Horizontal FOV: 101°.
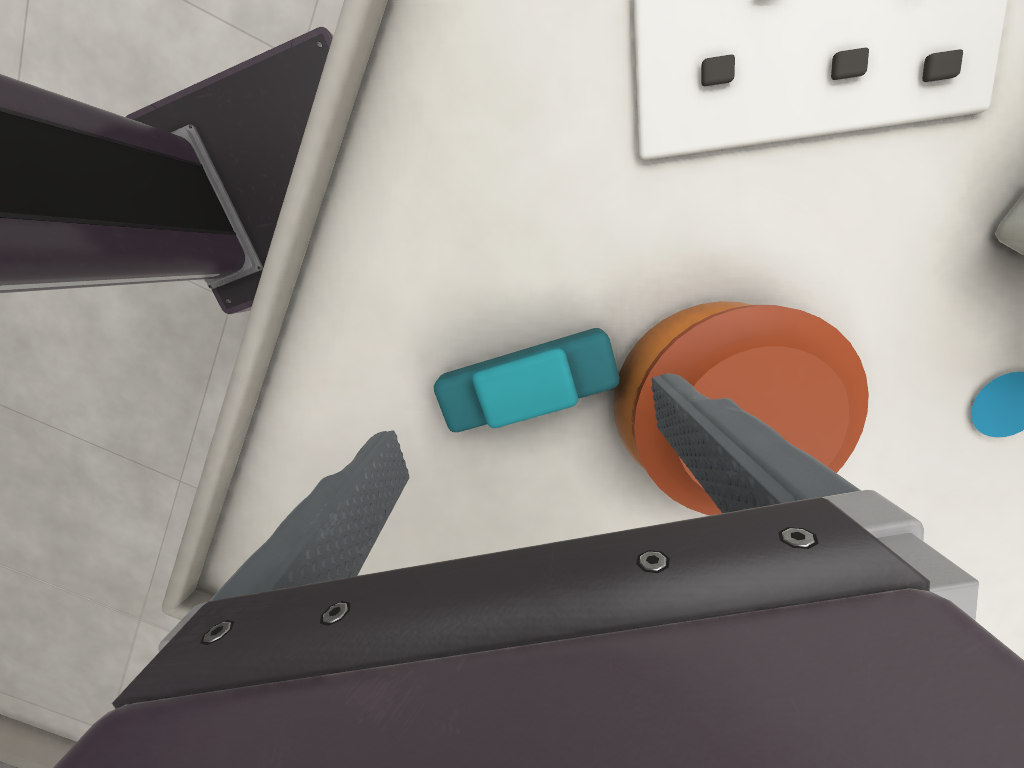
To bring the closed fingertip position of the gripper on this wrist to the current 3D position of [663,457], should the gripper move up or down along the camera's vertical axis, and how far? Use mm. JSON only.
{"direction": "down", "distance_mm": 23}

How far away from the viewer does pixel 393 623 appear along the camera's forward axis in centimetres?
6.3

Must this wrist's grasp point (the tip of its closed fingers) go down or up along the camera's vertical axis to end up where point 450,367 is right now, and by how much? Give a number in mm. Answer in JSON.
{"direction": "up", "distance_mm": 30}

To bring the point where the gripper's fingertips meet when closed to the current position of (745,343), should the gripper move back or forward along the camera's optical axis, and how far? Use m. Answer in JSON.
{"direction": "forward", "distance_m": 0.036}

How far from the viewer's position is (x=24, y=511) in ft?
4.43

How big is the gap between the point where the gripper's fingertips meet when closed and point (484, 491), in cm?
13.4

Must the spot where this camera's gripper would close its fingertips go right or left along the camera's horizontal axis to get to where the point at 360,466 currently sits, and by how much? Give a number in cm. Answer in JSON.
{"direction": "left", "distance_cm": 6.0}

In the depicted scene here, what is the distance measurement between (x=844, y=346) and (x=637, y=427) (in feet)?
0.38

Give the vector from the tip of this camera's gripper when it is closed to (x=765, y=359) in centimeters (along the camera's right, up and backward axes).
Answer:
(12.4, 3.2, -3.4)

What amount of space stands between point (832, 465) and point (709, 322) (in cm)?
11.3

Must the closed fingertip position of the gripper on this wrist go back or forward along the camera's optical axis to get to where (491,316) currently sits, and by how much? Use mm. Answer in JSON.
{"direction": "forward", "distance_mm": 83}

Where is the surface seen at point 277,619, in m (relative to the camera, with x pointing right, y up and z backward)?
(-0.038, -0.039, -0.070)

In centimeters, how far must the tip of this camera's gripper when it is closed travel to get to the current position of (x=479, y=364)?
9.0

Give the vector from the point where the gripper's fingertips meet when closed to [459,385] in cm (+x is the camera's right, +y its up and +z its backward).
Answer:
(-3.7, 1.9, -7.0)

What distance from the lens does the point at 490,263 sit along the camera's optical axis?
25.9cm

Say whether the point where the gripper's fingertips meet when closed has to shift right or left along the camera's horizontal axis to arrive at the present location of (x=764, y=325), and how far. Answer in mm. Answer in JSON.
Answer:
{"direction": "right", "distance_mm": 126}

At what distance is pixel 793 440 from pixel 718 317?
0.08m

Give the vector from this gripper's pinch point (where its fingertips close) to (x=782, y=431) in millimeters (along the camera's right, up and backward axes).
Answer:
(140, -6, -44)

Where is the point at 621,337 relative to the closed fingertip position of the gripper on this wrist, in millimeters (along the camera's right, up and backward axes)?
(63, 49, -84)

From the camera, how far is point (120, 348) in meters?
1.18
